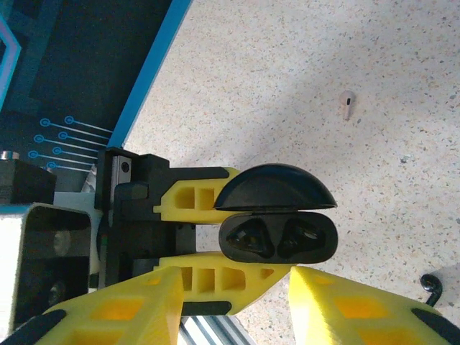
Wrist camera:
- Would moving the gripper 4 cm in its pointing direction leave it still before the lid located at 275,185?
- Nope
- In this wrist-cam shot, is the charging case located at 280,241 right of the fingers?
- Yep
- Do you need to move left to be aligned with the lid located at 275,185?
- Nope
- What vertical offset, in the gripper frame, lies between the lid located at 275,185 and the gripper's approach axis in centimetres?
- Up 2.4 cm
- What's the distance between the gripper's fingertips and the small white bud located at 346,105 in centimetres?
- 28.6 cm
